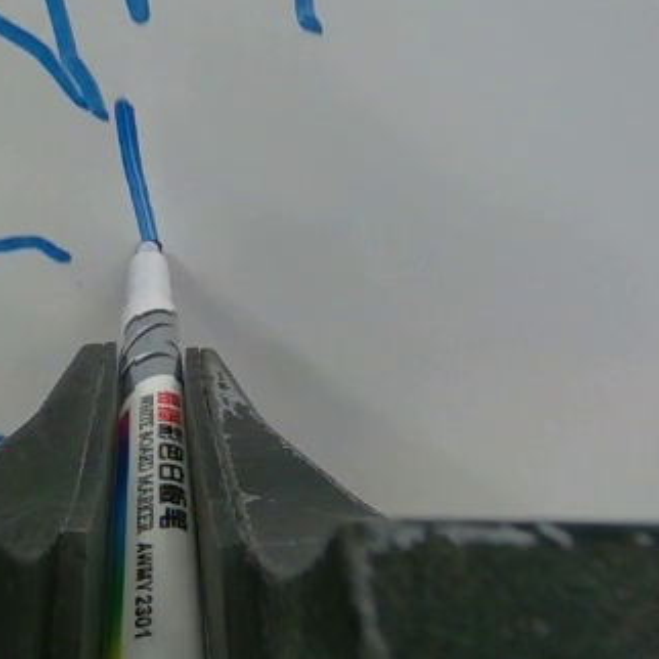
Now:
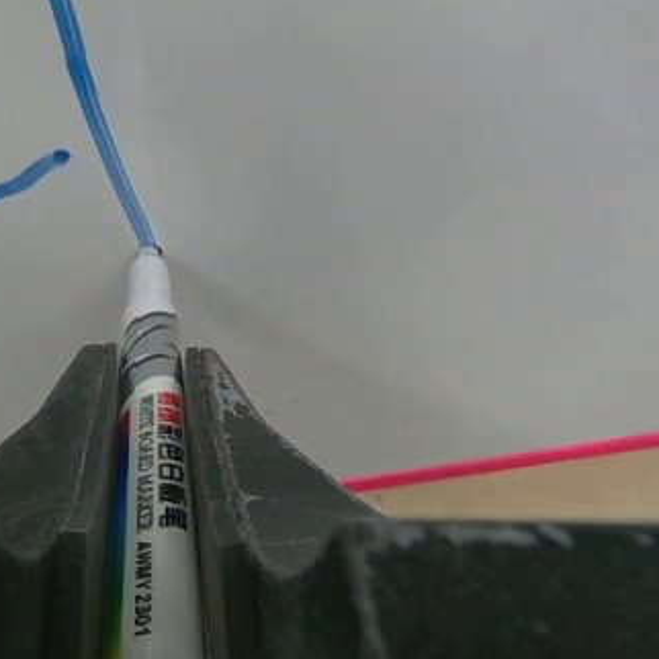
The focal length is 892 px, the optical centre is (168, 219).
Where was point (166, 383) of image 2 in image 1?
on the gripper
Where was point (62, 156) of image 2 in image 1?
hidden
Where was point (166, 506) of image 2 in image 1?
on the gripper
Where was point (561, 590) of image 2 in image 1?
on the gripper
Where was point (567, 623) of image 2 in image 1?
on the gripper
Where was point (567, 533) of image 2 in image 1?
on the gripper
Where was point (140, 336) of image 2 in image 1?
on the gripper
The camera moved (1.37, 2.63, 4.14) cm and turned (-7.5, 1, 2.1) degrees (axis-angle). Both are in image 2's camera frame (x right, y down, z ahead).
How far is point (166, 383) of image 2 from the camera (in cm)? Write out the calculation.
In image 1: it moves with the camera, so can't triangulate
Depth by eye ≈ 12.1 cm
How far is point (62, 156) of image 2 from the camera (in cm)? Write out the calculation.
In image 1: hidden, so can't triangulate
Depth by eye ≈ 16.4 cm
